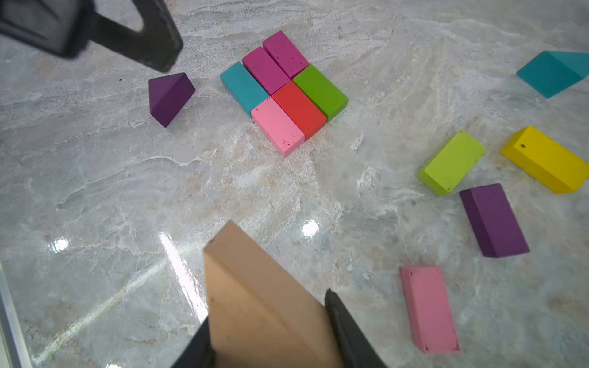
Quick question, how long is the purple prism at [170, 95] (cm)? roughly 6 centimeters
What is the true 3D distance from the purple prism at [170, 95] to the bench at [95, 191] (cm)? roughly 13 centimeters
